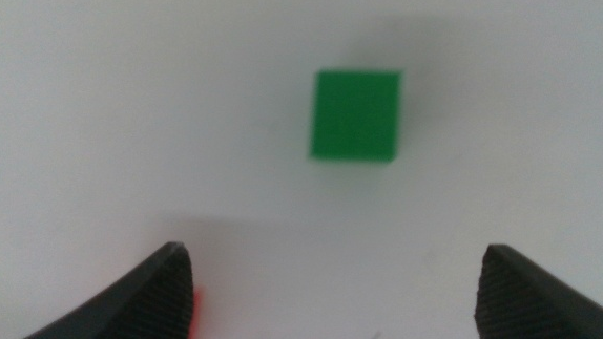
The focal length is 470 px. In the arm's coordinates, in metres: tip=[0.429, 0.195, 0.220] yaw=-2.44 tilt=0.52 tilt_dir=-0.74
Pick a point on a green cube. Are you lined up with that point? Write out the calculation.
Green cube: pixel (354, 135)
Going straight down, the gripper lands at: (341, 249)
Gap right in the picture ≈ 0.009 m
Gap up in the picture ≈ 0.065 m
Picture right, in the arm's axes = (cos(yaw), sin(yaw)) = (cos(-2.44), sin(-2.44)) = (-0.764, -0.645)
Picture up, in the arm's axes = (-sin(yaw), cos(yaw)) = (0.645, -0.764)
Move = gap right × picture right + gap up × picture up = 0.009 × (-0.764, -0.645) + 0.065 × (0.645, -0.764) = (0.035, -0.055) m
Target = tip + move = (0.429, 0.195) + (0.035, -0.055) = (0.464, 0.140) m
Distance to move = √(0.035² + (-0.055)²) = 0.065 m
Lined up (within 0.02 m)? 0.065 ≥ 0.02, so no
